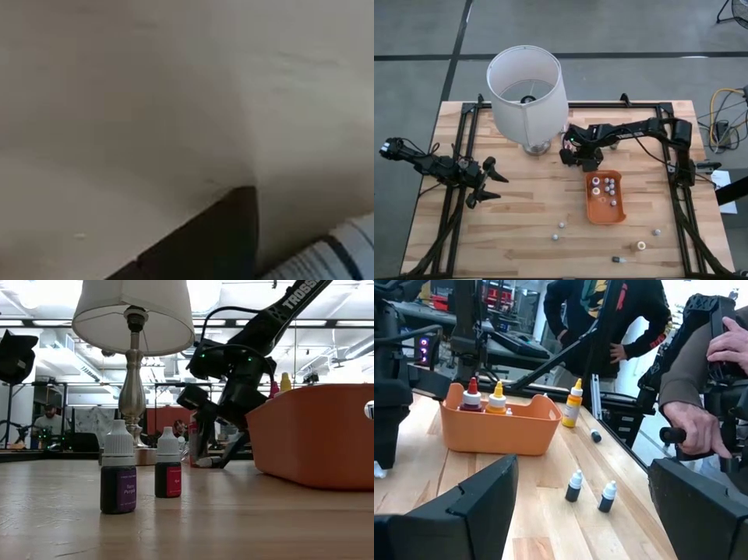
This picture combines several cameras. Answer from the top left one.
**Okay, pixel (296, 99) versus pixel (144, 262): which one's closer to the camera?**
pixel (144, 262)

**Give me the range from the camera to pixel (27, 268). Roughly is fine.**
roughly 4 in

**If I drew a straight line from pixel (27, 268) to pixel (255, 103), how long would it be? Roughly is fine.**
roughly 2 in

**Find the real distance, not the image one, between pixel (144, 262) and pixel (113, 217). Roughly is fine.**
roughly 1 in

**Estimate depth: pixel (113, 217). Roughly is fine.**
roughly 4 in

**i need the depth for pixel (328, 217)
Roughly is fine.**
roughly 4 in

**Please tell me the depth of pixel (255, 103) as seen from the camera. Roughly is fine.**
roughly 4 in

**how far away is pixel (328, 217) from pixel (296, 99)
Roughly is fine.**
roughly 1 in

